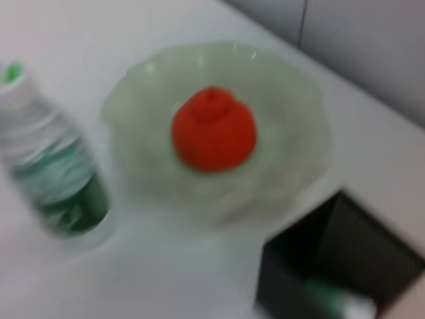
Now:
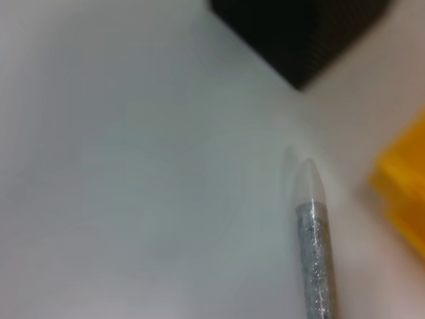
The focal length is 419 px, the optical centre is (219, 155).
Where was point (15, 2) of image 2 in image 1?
[110, 294]
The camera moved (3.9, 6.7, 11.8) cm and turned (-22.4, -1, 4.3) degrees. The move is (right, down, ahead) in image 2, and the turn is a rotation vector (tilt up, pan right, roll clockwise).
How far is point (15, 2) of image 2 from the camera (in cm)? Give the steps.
In image 1: (110, 294)
Lens distortion: small
Corrected for the turn = (110, 294) rotated by (22.4, 1, -4.3) degrees = (127, 132)
Parallax in y = 132 - 2 = 130 px
Pixels from centre = 132 - 155 = -23 px
Depth = (focal length * move down - pixels from centre * move ahead) / parallax = (419 * 6.7 - (-23) * 11.8) / 130 = (2807.3 - (-271.4)) / 130 = 3078.7 / 130 = 23.7 cm
